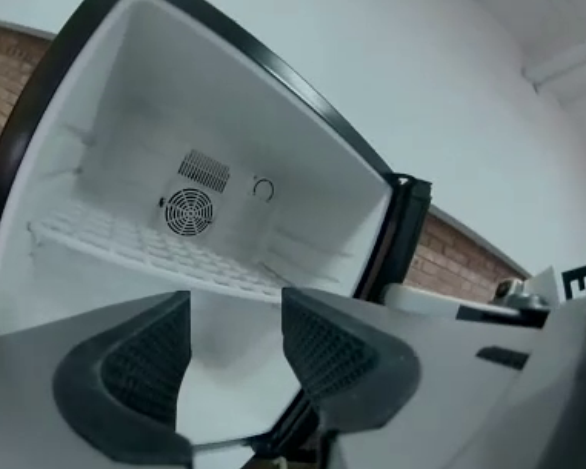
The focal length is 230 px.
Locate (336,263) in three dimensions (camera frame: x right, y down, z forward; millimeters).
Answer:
(63, 43, 353)

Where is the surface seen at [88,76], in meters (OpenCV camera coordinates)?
(-0.134, -0.102, 0.092)

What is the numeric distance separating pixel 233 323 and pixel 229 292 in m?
0.242

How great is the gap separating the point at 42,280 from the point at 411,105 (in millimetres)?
1266

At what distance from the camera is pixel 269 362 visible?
1.227 ft

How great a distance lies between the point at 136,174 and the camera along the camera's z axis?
282 millimetres

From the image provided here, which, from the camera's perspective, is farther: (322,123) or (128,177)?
(128,177)

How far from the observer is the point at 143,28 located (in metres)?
0.104

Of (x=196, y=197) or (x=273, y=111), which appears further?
(x=196, y=197)

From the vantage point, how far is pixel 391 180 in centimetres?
32.6

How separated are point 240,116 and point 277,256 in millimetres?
268

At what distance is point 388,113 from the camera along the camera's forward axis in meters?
0.842

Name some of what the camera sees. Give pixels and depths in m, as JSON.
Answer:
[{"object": "shelf", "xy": [151, 251], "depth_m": 0.221}]

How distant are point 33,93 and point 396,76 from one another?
44.79 inches

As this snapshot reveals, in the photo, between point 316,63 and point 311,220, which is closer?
point 311,220

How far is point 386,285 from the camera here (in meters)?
0.326

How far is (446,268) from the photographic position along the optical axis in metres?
1.178

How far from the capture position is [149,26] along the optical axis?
104 mm
